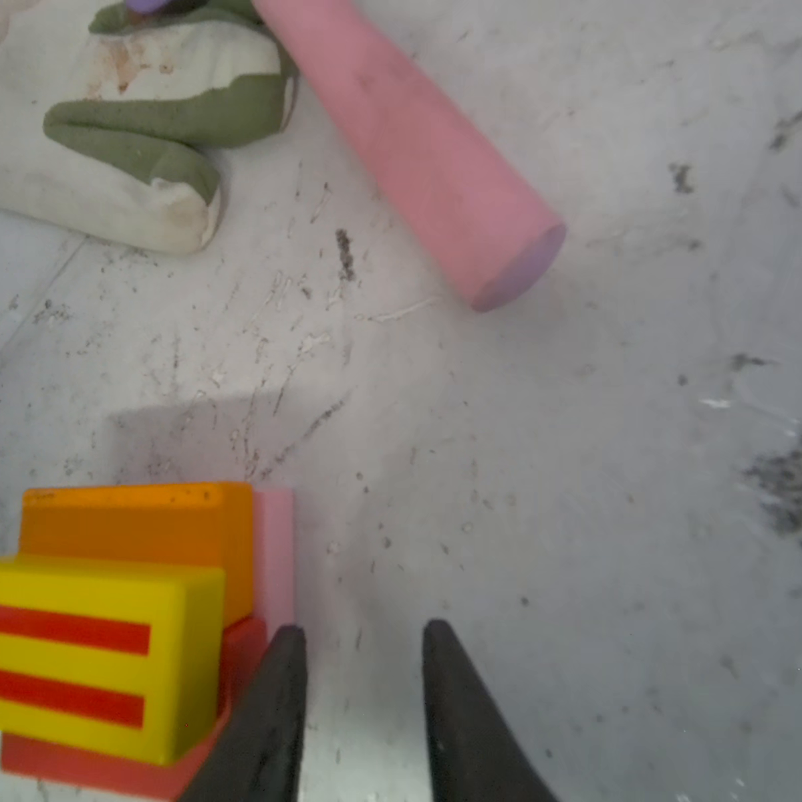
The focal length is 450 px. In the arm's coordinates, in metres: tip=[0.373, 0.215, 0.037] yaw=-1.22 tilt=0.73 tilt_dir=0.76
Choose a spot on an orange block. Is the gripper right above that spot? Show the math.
Orange block: at (177, 524)
Where the gripper would land: (380, 619)
Error right in the picture ≈ -0.036 m
Error up in the picture ≈ 0.023 m
Picture right, in the arm's axes = (cos(yaw), sin(yaw)) = (cos(-1.22), sin(-1.22)) = (0.344, -0.939)
Picture up, in the arm's axes = (-sin(yaw), cos(yaw)) = (0.939, 0.344)
Move = error right × picture right + error up × picture up = -0.036 × (0.344, -0.939) + 0.023 × (0.939, 0.344) = (0.009, 0.042) m
Goal = tip + move = (0.373, 0.215) + (0.009, 0.042) = (0.382, 0.257) m
Length of the move = √(0.009² + 0.042²) = 0.043 m
Lined up (within 0.02 m)? 0.043 ≥ 0.02, so no
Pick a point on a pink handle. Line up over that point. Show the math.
Pink handle: at (476, 212)
Where the gripper would land: (380, 619)
Error right in the picture ≈ 0.030 m
Error up in the picture ≈ 0.083 m
Picture right, in the arm's axes = (cos(yaw), sin(yaw)) = (cos(-1.22), sin(-1.22)) = (0.344, -0.939)
Picture up, in the arm's axes = (-sin(yaw), cos(yaw)) = (0.939, 0.344)
Move = error right × picture right + error up × picture up = 0.030 × (0.344, -0.939) + 0.083 × (0.939, 0.344) = (0.088, 0.000) m
Goal = tip + move = (0.373, 0.215) + (0.088, 0.000) = (0.461, 0.215) m
Length of the move = √(0.088² + 0.000²) = 0.088 m
Already lined up (within 0.02 m)? 0.088 ≥ 0.02, so no
